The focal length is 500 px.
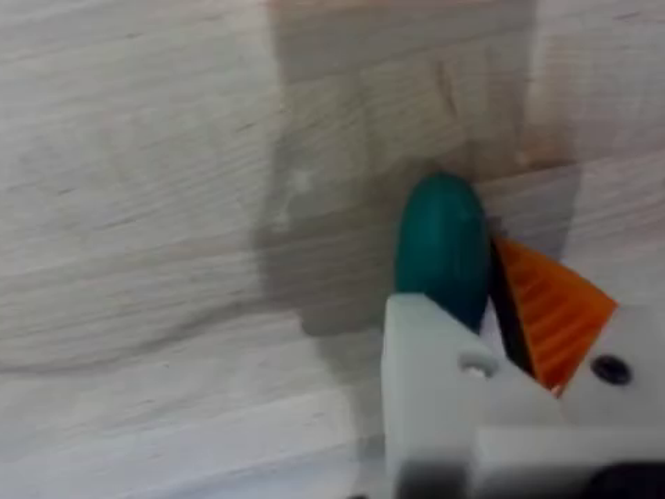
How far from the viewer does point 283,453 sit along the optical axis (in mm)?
232

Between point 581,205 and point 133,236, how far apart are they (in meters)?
0.16

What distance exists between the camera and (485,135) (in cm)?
16.9

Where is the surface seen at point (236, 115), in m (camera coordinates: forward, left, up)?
(0.156, 0.029, 0.041)

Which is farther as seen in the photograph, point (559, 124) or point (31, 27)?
point (559, 124)

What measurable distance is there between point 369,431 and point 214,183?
13.7 centimetres

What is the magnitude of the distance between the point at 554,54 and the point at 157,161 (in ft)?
0.43

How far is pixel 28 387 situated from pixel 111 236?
7.3 centimetres

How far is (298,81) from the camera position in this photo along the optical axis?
153 millimetres

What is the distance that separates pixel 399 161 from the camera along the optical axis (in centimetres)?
17.0

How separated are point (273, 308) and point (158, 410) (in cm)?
6.7

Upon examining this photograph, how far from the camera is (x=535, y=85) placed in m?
0.16

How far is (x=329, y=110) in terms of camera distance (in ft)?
0.52

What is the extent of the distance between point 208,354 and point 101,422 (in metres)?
0.05

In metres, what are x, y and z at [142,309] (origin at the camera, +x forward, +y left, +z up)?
(0.185, 0.068, -0.022)

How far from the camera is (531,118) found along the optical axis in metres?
0.17

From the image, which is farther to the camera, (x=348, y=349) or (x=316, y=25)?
(x=348, y=349)

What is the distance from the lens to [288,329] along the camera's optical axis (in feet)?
0.65

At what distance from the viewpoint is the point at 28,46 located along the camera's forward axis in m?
0.14

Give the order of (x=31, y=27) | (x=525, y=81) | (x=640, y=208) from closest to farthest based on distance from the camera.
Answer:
(x=31, y=27), (x=525, y=81), (x=640, y=208)

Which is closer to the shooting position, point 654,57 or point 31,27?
point 31,27

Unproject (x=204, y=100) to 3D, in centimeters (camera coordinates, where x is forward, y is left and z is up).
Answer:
(15.3, 3.8, 4.4)

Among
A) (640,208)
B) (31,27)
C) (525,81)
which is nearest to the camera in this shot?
(31,27)
